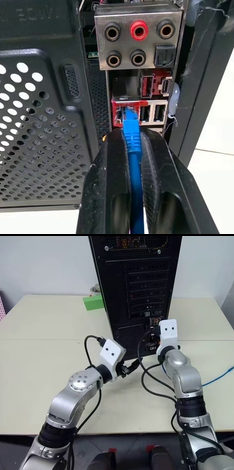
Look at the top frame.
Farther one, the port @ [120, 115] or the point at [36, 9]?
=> The port @ [120, 115].
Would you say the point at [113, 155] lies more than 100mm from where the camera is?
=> No.
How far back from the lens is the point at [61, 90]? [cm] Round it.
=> About 10cm.
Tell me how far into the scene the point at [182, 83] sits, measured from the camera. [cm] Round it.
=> About 11cm.
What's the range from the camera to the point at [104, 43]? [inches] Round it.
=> About 4in.
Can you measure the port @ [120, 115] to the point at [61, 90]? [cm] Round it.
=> About 4cm.
